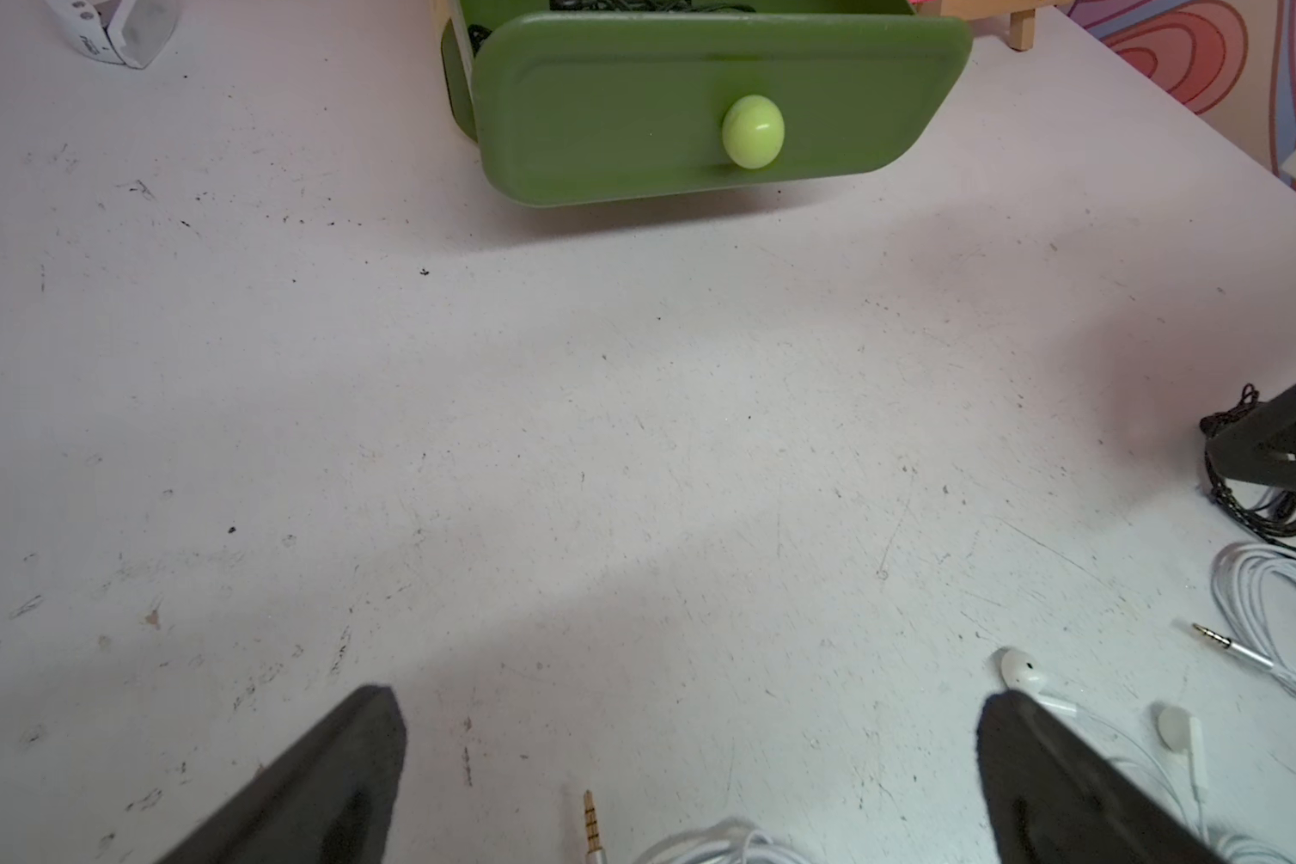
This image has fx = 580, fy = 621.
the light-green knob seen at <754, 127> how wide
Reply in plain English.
Measured across, the light-green knob seen at <754, 127> comes to 0.023 m.
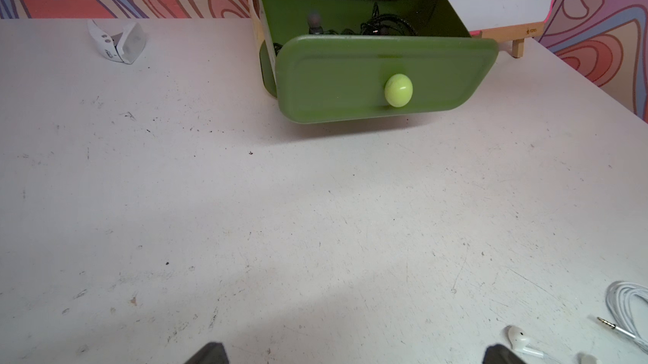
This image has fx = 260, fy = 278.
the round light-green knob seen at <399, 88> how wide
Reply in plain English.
Measured across, the round light-green knob seen at <399, 88> comes to 0.023 m.
